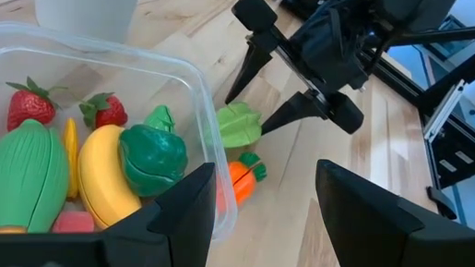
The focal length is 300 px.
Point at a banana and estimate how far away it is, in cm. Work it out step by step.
Position in the image: (110, 200)
Edges: (78, 183), (123, 172)
Apparent size = √((123 − 78)² + (183 − 172)²) = 46 px
True size ≈ 3.2 cm
Depth = focal length × true size / apparent size = 300 × 3.2 / 46 = 20.9 cm
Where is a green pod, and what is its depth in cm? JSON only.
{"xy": [19, 188], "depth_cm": 17.2}
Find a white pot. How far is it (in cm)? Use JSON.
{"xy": [81, 9], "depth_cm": 27.9}
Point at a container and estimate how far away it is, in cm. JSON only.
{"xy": [16, 50], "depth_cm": 21.3}
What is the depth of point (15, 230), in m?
0.164
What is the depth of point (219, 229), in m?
0.200
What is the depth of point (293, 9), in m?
0.670
